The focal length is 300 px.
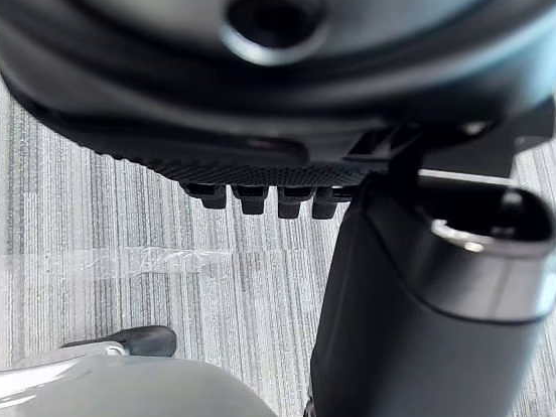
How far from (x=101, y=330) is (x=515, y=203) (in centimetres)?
62.5

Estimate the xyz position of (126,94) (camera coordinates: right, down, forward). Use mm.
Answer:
(-25, -19, 51)

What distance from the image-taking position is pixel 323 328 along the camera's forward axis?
0.066m

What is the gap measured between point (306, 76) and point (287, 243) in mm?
597

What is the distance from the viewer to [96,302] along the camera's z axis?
0.521 meters

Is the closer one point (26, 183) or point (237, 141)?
point (237, 141)

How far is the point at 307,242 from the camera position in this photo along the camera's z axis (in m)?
0.658

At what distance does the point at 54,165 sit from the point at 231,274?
1.229 feet

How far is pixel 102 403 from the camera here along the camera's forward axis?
0.433 ft

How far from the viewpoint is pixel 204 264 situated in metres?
0.575

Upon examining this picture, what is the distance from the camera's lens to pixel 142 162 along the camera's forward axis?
3.12 inches

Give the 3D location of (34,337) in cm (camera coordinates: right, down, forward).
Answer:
(-41.3, 21.9, 48.9)

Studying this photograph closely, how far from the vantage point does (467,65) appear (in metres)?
0.045

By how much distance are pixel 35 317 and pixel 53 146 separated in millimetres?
303

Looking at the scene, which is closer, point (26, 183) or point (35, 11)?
point (35, 11)

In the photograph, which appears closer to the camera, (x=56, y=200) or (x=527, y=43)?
(x=527, y=43)

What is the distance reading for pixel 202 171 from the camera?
0.083 meters

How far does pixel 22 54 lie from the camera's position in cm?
4.8

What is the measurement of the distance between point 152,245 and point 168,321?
0.146 metres

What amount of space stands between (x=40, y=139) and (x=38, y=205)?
122 mm

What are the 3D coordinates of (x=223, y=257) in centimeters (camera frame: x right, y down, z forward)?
(-10.9, 9.7, 58.7)
